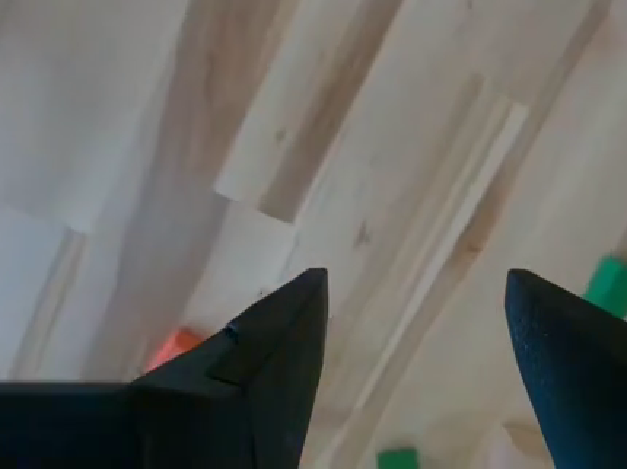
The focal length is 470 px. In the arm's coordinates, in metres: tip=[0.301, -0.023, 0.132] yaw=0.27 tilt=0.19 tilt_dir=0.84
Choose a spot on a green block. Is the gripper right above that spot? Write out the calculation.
Green block: pixel (617, 281)
Where the gripper would land: (357, 180)
Gap right in the picture: about 0.156 m
Gap up in the picture: about -0.066 m
Picture right, in the arm's axes = (cos(yaw), sin(yaw)) = (cos(0.27), sin(0.27)) = (0.964, 0.267)
Picture up, in the arm's axes = (-sin(yaw), cos(yaw)) = (-0.267, 0.964)
Move = gap right * picture right + gap up * picture up = 0.156 * (0.964, 0.267) + (-0.066) * (-0.267, 0.964) = (0.168, -0.022) m
Goal = tip + move = (0.301, -0.023) + (0.168, -0.022) = (0.469, -0.045) m
Length of the move = sqrt(0.168^2 + (-0.022)^2) = 0.169 m
Lined up (within 0.02 m)? 0.169 >= 0.02, so no
